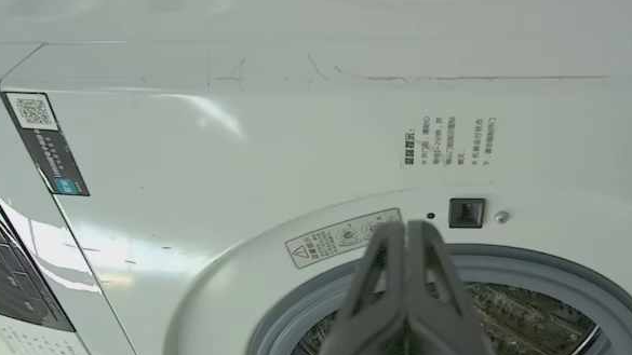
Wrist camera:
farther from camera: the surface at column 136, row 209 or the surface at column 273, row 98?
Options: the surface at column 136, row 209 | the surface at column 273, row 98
the surface at column 136, row 209
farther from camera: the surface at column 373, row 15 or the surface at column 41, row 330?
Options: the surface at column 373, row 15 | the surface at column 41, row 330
the surface at column 41, row 330
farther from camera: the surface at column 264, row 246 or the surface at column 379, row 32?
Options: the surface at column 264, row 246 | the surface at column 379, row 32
the surface at column 264, row 246
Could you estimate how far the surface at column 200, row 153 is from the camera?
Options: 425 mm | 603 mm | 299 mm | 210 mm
299 mm
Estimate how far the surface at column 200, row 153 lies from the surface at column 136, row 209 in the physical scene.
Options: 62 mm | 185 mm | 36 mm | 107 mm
62 mm
